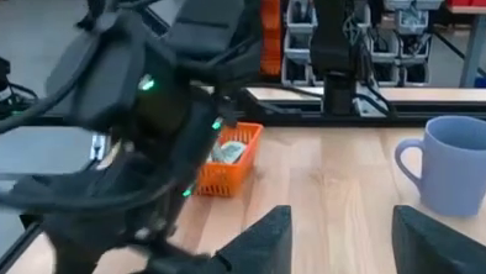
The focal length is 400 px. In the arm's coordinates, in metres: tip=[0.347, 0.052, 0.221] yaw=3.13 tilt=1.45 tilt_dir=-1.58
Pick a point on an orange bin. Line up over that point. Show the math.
Orange bin: pixel (221, 177)
Going straight down, the gripper lands: below the image
Gap right in the image ≈ -0.112 m
Gap up in the image ≈ 0.328 m
Image right, in the arm's axes = (cos(yaw), sin(yaw)) = (cos(3.13), sin(3.13)) = (-1.000, 0.012)
Image up, in the arm's axes = (-sin(yaw), cos(yaw)) = (-0.012, -1.000)
Move = gap right × image right + gap up × image up = -0.112 × (-1.000, 0.012) + 0.328 × (-0.012, -1.000) = (0.108, -0.329) m
Goal = tip + move = (0.347, 0.052) + (0.108, -0.329) = (0.455, -0.277) m
Distance to move = √(0.108² + (-0.329)²) = 0.346 m
Lined up to begin with (within 0.02 m)? 0.346 ≥ 0.02, so no
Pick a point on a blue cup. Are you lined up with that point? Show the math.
Blue cup: pixel (449, 193)
Going straight down, the gripper lands: below the image
Gap right in the image ≈ 0.154 m
Gap up in the image ≈ 0.291 m
Image right, in the arm's axes = (cos(yaw), sin(yaw)) = (cos(3.13), sin(3.13)) = (-1.000, 0.012)
Image up, in the arm's axes = (-sin(yaw), cos(yaw)) = (-0.012, -1.000)
Move = gap right × image right + gap up × image up = 0.154 × (-1.000, 0.012) + 0.291 × (-0.012, -1.000) = (-0.157, -0.289) m
Goal = tip + move = (0.347, 0.052) + (-0.157, -0.289) = (0.190, -0.237) m
Distance to move = √((-0.157)² + (-0.289)²) = 0.329 m
Lined up (within 0.02 m)? 0.329 ≥ 0.02, so no
